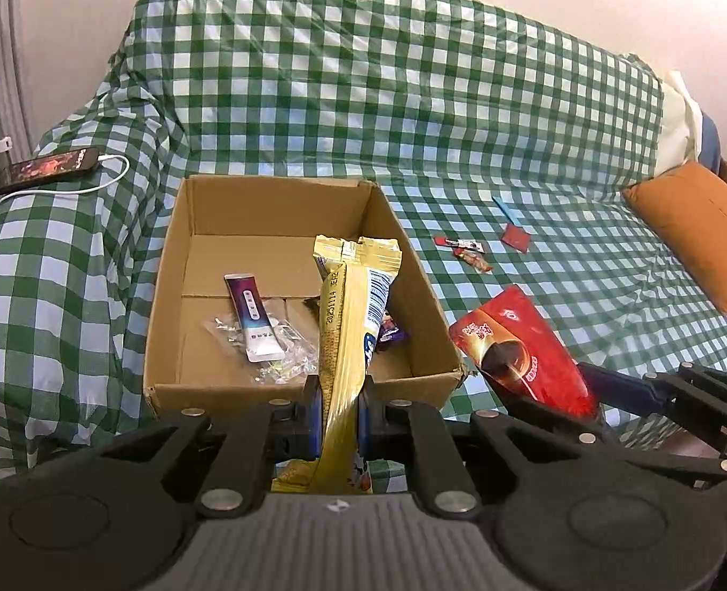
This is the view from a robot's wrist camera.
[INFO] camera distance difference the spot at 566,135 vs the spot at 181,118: 8.4 inches
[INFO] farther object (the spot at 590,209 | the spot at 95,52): the spot at 590,209
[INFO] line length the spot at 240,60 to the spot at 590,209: 36.7 inches
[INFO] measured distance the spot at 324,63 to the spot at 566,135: 25.7 inches
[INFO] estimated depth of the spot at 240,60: 25.9 inches
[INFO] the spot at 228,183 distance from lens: 20.6 inches
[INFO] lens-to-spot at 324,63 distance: 27.6 inches
